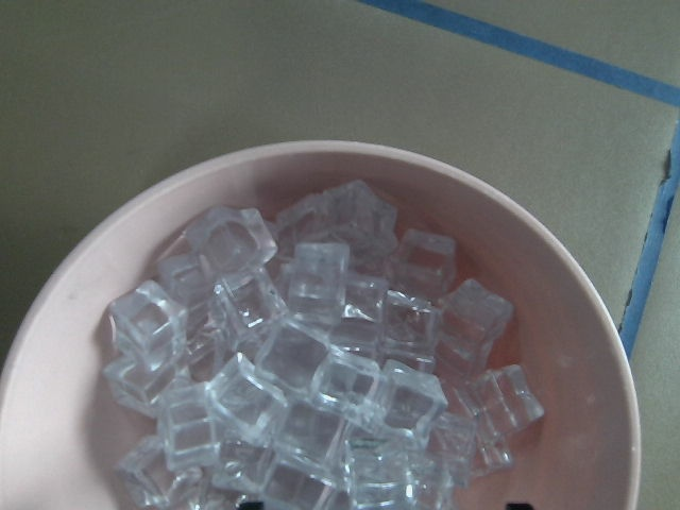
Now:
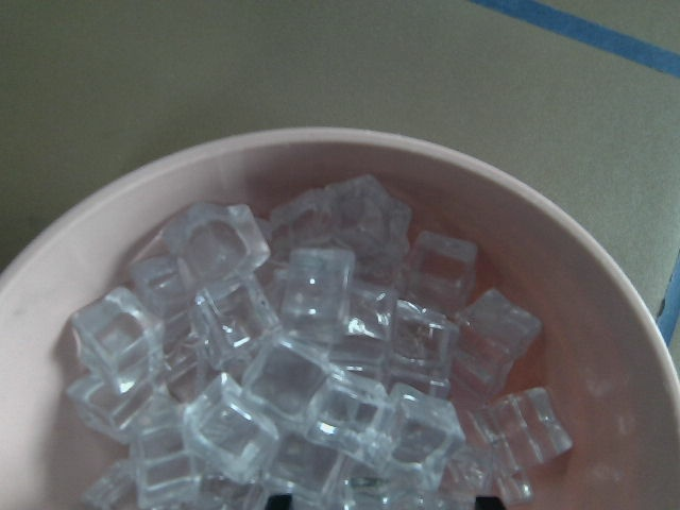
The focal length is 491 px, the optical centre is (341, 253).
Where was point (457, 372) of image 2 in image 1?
[442, 353]
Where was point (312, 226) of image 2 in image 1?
[313, 226]
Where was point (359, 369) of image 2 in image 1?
[356, 349]
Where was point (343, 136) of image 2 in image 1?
[337, 147]
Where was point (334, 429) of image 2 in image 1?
[335, 401]
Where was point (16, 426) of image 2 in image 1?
[63, 399]
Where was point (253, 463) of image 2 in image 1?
[265, 431]
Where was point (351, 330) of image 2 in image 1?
[347, 313]
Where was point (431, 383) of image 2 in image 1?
[419, 359]
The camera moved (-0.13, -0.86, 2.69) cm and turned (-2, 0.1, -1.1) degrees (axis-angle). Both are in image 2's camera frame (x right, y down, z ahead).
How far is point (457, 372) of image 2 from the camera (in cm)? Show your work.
Match in image 1: (442, 353)
Lens distortion: small
With the camera's turn undone = (442, 353) rotated by (2, -0.1, 1.1) degrees = (439, 337)
Parallax in y = 337 - 372 = -35 px
Pixels from centre = 337 - 253 = 84 px
Depth = (focal length * move down - pixels from centre * move ahead) / parallax = (491 * (-0.86) - 84 * 2.69) / (-35) = (-422.26 - 225.96) / (-35) = -648.22 / (-35) = 18.5 cm
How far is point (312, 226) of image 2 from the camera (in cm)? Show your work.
Match in image 1: (313, 226)
Lens distortion: small
With the camera's turn undone = (313, 226) rotated by (2, -0.1, 1.1) degrees = (313, 208)
Parallax in y = 208 - 226 = -18 px
Pixels from centre = 208 - 253 = -45 px
Depth = (focal length * move down - pixels from centre * move ahead) / parallax = (491 * (-0.86) - (-45) * 2.69) / (-18) = (-422.26 - (-121.05)) / (-18) = -301.21 / (-18) = 16.7 cm
